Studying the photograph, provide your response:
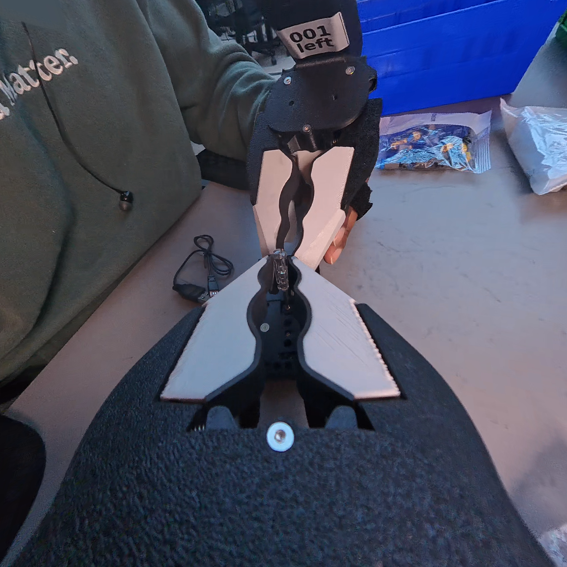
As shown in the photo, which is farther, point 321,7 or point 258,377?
point 321,7

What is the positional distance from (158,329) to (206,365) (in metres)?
0.189

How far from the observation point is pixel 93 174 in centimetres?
23.2

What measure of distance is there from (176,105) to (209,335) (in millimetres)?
324

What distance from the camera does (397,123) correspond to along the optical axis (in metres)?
0.337

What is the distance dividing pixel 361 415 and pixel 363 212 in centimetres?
17.8

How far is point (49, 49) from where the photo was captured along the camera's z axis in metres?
0.202

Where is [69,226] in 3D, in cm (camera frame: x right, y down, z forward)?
(-20.4, -5.4, 22.6)

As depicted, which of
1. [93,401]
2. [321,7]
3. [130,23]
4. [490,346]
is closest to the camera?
[321,7]

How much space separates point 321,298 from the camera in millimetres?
100

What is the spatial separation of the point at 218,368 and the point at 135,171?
10.88 inches

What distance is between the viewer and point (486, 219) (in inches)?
9.11

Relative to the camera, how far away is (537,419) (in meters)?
0.143

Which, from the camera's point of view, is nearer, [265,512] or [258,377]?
[265,512]

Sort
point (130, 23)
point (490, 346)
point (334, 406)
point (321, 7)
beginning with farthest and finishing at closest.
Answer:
point (130, 23) > point (490, 346) > point (321, 7) > point (334, 406)

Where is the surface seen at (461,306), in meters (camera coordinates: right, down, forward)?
(0.140, 0.018, 0.189)

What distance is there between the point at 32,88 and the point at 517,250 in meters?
0.430

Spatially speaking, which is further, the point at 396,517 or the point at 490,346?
the point at 490,346

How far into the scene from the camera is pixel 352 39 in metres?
0.153

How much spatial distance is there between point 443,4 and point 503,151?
0.337 m

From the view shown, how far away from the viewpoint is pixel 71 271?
0.233 metres

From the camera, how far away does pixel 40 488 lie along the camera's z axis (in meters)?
0.171

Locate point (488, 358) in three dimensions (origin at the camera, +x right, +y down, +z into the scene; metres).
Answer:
(0.141, 0.052, 0.166)
